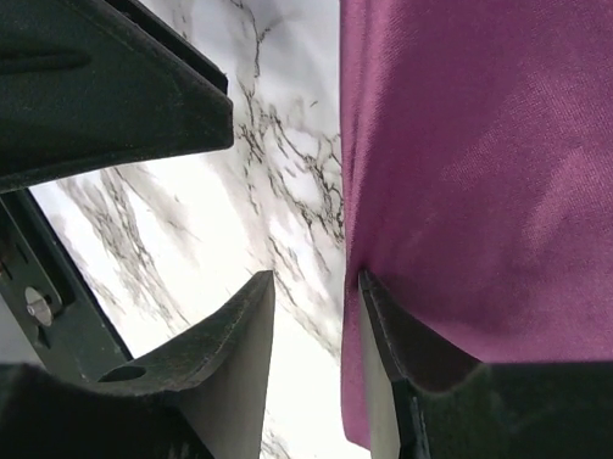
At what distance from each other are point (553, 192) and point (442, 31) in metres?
0.049

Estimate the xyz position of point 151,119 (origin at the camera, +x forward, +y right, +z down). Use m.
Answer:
(0.107, -0.034, -0.024)

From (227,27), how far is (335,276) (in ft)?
0.311

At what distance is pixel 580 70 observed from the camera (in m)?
0.103

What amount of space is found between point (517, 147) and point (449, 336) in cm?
6.3

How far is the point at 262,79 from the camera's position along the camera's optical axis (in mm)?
161

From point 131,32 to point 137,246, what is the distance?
0.168 meters

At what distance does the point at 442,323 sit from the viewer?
0.483 feet

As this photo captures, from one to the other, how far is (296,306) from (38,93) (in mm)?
123

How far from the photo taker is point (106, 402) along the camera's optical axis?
4.5cm

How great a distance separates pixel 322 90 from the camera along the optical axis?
14.9 centimetres

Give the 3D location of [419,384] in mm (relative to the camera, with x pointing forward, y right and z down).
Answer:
(63, 15, 21)

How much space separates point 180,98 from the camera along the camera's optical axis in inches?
4.21

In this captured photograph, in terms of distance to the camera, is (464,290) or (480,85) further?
(464,290)

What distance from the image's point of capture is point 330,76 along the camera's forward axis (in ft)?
0.476

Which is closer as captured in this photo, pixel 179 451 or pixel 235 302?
pixel 179 451

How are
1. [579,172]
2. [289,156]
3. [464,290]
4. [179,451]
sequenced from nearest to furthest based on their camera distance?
[179,451]
[579,172]
[464,290]
[289,156]

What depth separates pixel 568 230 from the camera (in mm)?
117

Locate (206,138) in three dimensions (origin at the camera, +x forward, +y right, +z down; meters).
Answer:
(0.114, -0.023, -0.022)

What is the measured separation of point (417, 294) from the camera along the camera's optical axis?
0.147 metres

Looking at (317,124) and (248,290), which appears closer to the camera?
(248,290)

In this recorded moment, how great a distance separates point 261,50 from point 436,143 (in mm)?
69

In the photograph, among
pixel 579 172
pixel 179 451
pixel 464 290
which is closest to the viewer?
pixel 179 451
